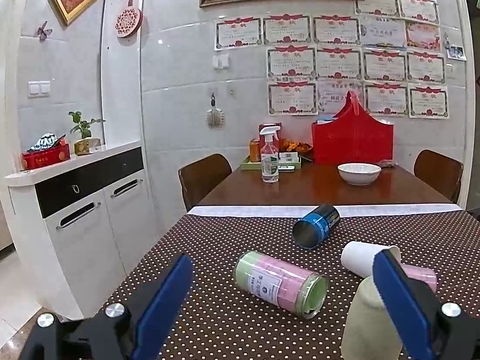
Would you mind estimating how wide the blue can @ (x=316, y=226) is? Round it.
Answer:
7 cm
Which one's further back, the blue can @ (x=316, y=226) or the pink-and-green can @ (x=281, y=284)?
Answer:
the blue can
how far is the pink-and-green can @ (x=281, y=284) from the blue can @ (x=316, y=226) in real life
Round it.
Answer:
20 cm
